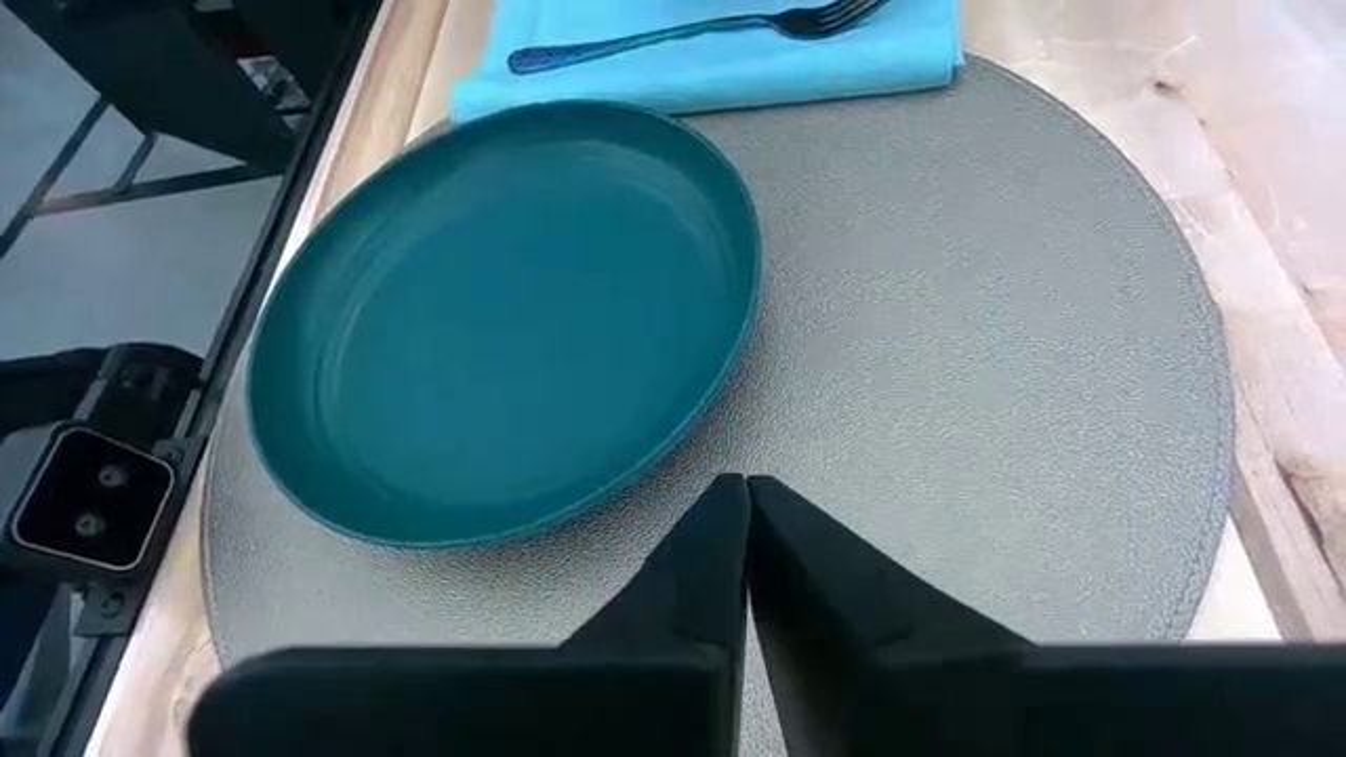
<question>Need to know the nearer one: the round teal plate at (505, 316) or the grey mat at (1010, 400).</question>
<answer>the grey mat</answer>
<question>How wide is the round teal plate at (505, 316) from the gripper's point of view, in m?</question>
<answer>0.194 metres</answer>
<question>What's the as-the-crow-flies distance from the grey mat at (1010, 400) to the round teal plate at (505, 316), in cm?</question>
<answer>18.7 centimetres</answer>
